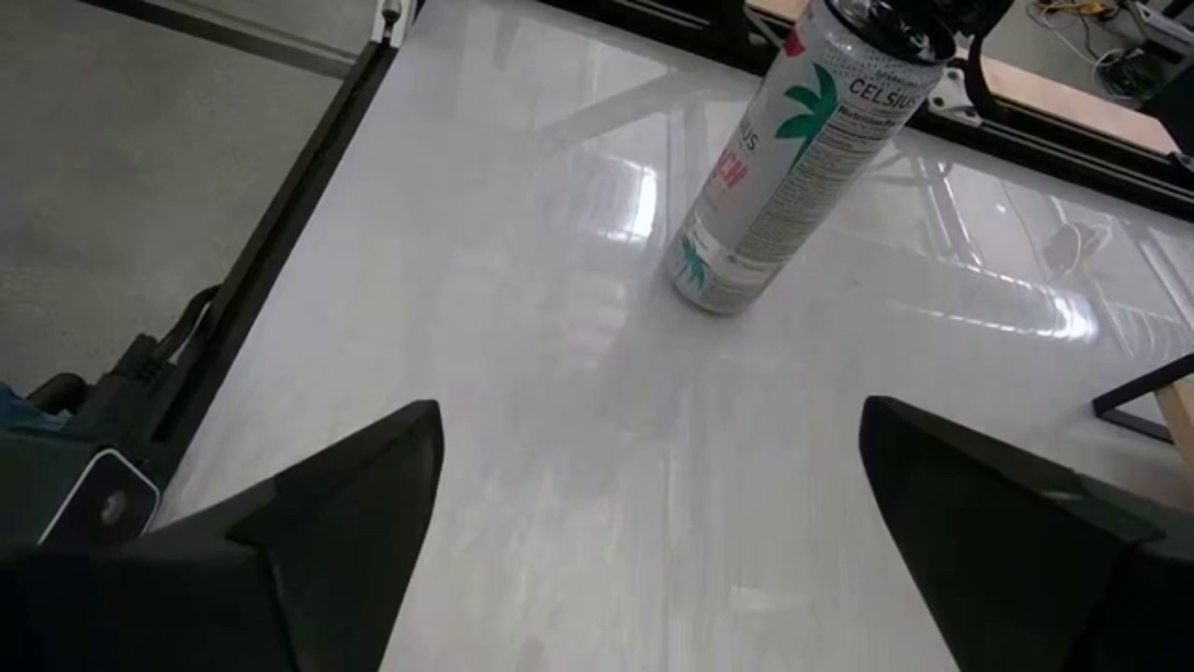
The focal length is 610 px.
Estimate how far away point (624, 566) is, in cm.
24.6
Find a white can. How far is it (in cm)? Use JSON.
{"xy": [784, 159], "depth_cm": 24.5}
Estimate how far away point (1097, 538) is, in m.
0.060
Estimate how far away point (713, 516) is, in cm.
26.8
